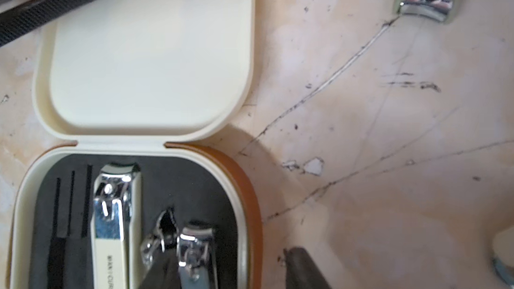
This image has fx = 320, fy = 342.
Input: Of the two upright gridlines in a rule-of-thirds overlay, which one, right or left, is more distant from the open case at (63, 274)?
Output: right
Input: If each half of the frame held a separate inventory, which half's inventory, right or left, would contain the open case at (63, 274)?
Output: left
